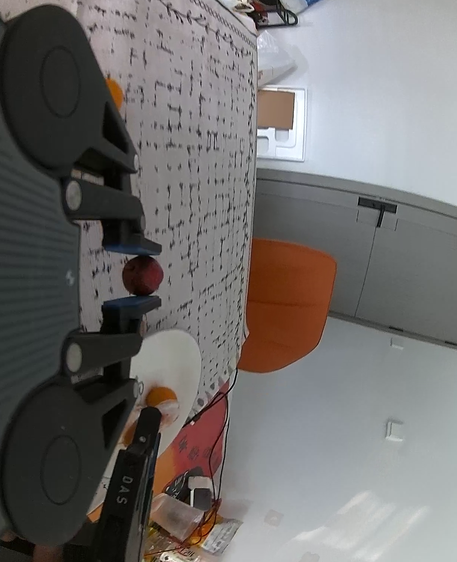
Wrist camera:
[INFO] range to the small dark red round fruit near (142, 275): 13.0cm.
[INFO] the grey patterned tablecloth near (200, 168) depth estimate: 32.2cm.
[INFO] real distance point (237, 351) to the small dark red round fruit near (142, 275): 50.5cm.
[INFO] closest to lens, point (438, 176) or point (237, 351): Point (237, 351).
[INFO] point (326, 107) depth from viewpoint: 131.3cm.
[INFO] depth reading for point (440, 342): 143.8cm.
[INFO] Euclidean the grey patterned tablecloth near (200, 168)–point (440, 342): 193.4cm.
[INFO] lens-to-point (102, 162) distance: 7.4cm.
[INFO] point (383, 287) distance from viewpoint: 154.8cm.
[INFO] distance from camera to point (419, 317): 148.2cm.
